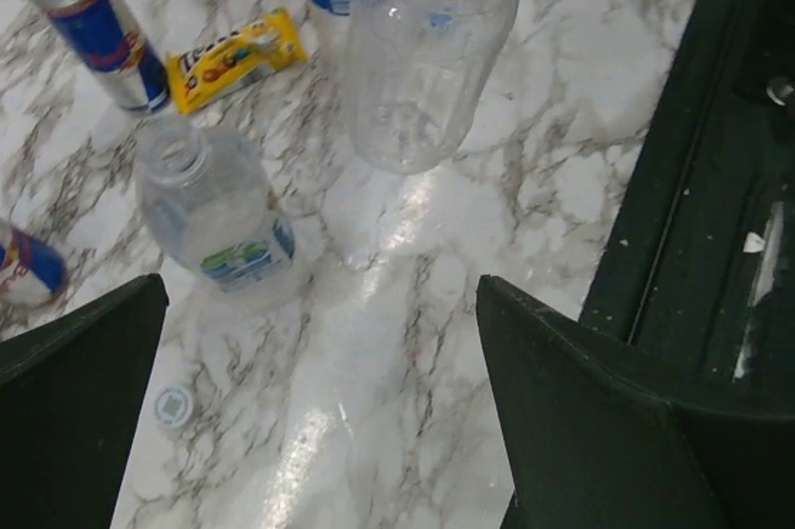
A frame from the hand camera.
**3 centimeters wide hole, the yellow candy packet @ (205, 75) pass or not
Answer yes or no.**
no

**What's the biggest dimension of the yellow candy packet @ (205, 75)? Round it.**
12 centimeters

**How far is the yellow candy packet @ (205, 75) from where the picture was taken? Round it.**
46 centimeters

